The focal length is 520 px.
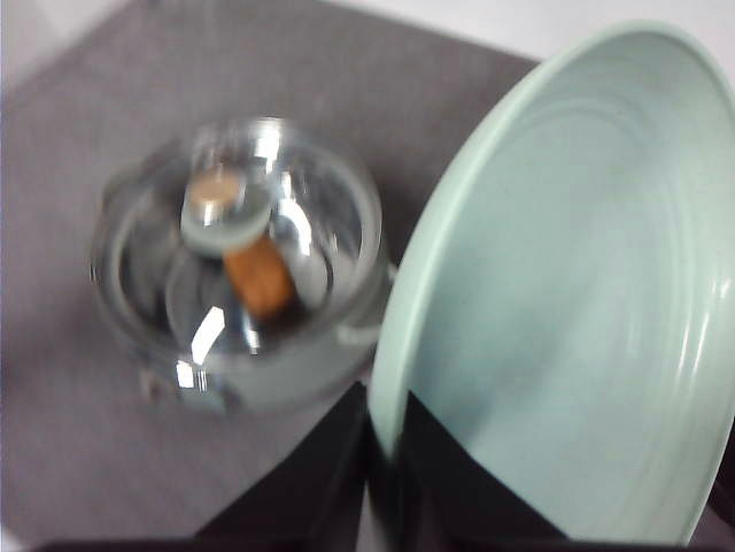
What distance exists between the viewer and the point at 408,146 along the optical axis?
0.645 metres

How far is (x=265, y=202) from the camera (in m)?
0.411

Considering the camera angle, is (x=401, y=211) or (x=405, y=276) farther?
(x=401, y=211)

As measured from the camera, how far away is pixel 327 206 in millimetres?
494

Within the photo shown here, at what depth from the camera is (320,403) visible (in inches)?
19.43

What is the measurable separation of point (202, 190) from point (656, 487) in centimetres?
33.3

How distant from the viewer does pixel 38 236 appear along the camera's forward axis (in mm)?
612

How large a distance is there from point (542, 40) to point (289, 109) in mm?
341

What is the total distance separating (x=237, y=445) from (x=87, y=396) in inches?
6.41

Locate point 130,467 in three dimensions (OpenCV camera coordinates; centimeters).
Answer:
(-22.6, 17.6, 47.7)

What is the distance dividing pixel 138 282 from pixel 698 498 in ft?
1.423

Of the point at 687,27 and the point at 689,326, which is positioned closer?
the point at 689,326

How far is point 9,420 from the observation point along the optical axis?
1.659 ft

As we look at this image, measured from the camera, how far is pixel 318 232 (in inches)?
20.80

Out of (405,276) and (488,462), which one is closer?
(405,276)

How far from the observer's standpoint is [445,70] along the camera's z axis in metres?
0.707

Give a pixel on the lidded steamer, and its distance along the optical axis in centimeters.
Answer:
(248, 269), 45.7 centimeters

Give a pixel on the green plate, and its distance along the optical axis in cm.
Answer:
(574, 298), 17.0 cm

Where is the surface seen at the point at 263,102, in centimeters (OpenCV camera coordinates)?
(-15.3, -23.0, 70.0)
